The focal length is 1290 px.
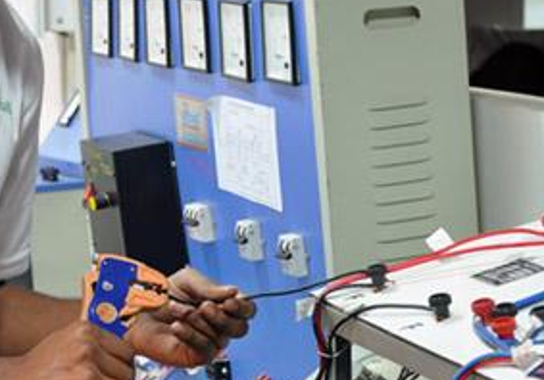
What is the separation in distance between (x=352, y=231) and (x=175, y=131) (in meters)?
0.55

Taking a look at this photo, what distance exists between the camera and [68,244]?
3071mm

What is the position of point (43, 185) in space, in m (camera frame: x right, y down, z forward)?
(-0.52, -0.01, 2.92)

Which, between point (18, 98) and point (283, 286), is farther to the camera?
point (283, 286)

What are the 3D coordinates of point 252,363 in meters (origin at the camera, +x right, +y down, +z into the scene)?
(-0.04, 0.33, 2.48)

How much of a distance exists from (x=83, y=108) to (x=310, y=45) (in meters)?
0.94

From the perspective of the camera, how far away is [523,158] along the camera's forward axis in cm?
220

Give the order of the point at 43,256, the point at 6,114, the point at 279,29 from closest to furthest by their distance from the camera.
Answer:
1. the point at 6,114
2. the point at 279,29
3. the point at 43,256

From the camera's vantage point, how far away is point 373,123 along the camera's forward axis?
7.08 feet

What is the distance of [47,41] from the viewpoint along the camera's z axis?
3.47 metres

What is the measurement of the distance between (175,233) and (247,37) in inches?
19.6

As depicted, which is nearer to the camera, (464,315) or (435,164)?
(464,315)

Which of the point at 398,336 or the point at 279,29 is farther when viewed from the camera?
the point at 279,29

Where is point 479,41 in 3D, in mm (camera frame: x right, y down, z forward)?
(695, -500, 4332)

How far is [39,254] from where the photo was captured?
3.05m

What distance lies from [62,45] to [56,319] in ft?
7.17

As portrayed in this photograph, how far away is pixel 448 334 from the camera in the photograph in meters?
1.41

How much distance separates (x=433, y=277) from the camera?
1.62m

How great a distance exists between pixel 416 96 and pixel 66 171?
3.72 ft

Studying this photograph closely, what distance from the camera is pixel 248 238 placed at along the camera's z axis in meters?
2.35

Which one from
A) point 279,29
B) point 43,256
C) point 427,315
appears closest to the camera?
point 427,315

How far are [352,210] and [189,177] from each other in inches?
19.5

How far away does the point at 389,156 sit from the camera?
2.18m
